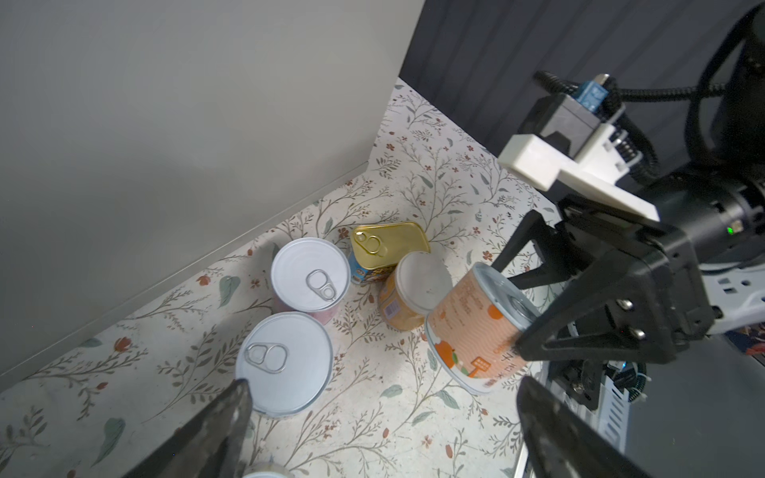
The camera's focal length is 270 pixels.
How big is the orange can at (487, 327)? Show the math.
Real span ≈ 8.8 cm
Endpoints: (447, 371), (521, 291)
Span in the image = √((521 − 447)² + (371 − 291)²) = 109 px
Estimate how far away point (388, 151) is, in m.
0.49
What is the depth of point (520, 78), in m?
0.56
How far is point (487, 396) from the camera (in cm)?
32.0
